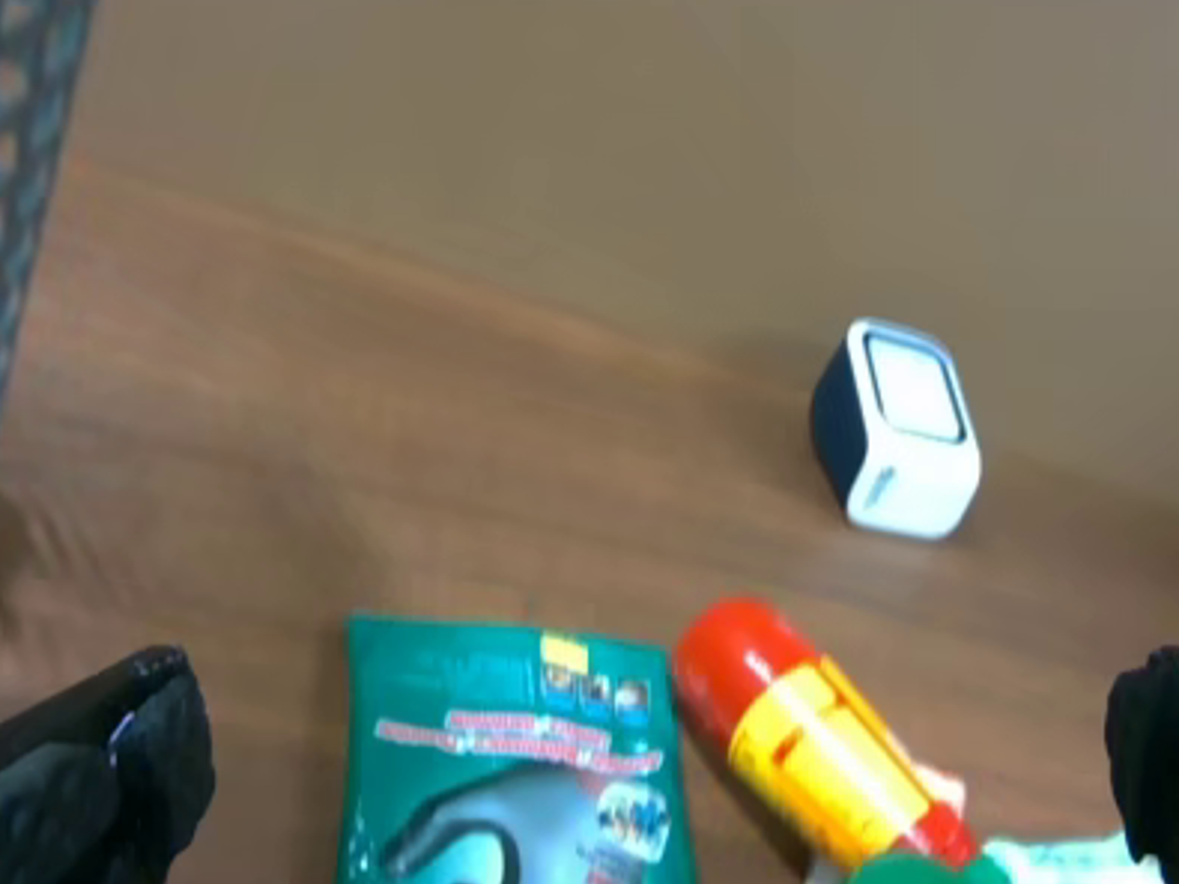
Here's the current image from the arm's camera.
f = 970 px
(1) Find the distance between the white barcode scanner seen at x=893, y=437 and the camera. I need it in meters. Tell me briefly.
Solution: The white barcode scanner seen at x=893, y=437 sits 0.605 meters from the camera.
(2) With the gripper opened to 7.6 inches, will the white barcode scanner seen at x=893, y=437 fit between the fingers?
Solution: yes
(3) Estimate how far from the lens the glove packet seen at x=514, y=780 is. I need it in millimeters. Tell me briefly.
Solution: The estimated depth of the glove packet seen at x=514, y=780 from the camera is 352 millimeters.
